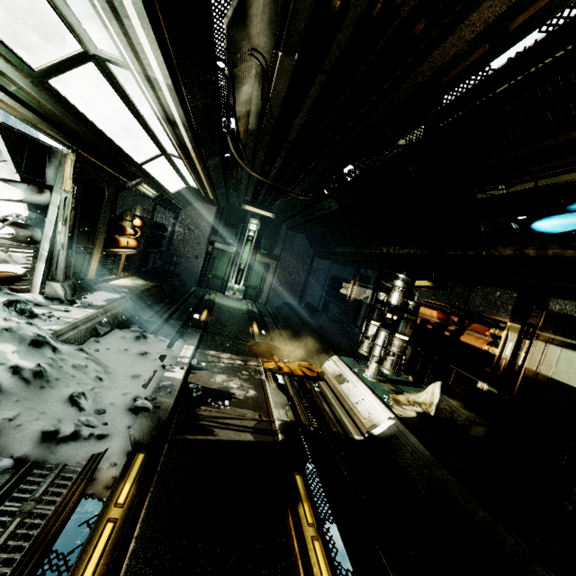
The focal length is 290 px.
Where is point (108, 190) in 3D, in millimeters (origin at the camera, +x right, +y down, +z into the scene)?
(-4004, -2177, 6422)

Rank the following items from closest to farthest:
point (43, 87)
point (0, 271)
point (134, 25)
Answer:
point (134, 25) < point (43, 87) < point (0, 271)

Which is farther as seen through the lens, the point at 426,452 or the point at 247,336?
the point at 247,336

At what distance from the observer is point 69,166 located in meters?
4.83

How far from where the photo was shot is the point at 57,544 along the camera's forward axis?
166 inches

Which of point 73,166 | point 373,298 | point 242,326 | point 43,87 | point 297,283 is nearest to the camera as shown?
point 43,87

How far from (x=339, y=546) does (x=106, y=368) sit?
16.2 feet

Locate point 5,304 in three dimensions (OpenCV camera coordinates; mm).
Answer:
(-4053, 239, 4137)

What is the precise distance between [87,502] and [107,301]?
3.63 meters

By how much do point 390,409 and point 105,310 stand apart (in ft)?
18.9

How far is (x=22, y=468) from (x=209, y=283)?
12204 millimetres

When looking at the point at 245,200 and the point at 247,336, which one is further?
the point at 245,200

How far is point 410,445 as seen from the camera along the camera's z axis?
164 inches

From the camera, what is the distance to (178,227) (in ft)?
45.2

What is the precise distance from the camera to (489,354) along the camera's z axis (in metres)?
5.59

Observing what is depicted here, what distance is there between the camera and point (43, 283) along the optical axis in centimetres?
532

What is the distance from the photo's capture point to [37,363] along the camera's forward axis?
3.33m

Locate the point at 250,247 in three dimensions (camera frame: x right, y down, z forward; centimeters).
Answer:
(-184, -202, 1421)

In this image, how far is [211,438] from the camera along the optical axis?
359 centimetres

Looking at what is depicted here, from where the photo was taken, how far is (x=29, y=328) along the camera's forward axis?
143 inches

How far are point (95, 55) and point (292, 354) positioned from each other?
6.76 meters

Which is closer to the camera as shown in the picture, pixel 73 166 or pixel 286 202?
pixel 73 166

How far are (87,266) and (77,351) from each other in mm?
3204
